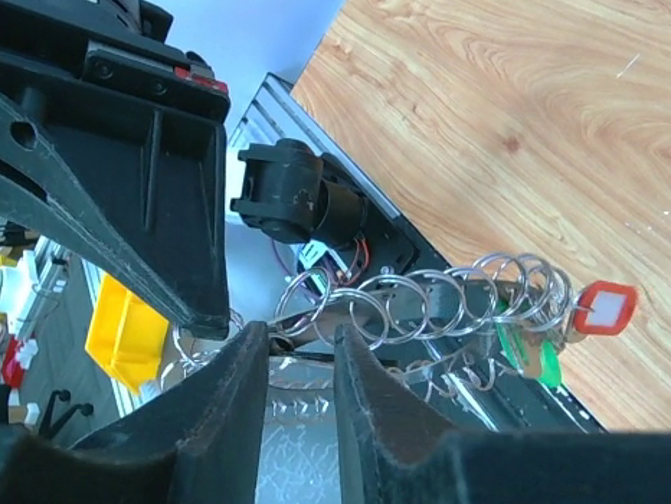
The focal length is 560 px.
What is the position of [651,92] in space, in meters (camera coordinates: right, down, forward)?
(0.234, -0.118, 0.420)

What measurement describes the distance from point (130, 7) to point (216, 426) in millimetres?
226

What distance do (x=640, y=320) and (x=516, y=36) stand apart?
27.9cm

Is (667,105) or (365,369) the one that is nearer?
(365,369)

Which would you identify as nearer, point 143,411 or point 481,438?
point 481,438

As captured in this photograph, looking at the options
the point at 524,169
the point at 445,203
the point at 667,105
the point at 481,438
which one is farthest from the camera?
the point at 445,203

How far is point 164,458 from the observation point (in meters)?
0.059

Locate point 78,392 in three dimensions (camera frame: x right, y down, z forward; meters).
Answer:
(-1.469, 0.802, 3.137)

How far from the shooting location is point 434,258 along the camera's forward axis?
1.742ft

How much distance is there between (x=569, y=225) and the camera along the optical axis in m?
0.444

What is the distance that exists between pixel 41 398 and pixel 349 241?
12.053 feet

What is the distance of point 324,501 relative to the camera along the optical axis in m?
0.559

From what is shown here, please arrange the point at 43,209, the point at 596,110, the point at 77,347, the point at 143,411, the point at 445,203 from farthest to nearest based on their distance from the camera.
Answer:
the point at 77,347
the point at 445,203
the point at 596,110
the point at 43,209
the point at 143,411

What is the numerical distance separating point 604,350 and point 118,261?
0.359m

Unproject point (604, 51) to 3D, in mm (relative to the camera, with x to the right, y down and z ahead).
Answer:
(215, -161, 454)

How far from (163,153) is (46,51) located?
4.8cm

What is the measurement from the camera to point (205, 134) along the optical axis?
200 millimetres

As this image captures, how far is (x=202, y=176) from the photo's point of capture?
19.9 centimetres

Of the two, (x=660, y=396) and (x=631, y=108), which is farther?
(x=631, y=108)

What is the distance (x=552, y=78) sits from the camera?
48.2 cm

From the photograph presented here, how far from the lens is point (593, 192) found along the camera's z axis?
0.435 meters

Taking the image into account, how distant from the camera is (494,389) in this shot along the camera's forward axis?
460mm

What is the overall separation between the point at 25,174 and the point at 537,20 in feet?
1.535
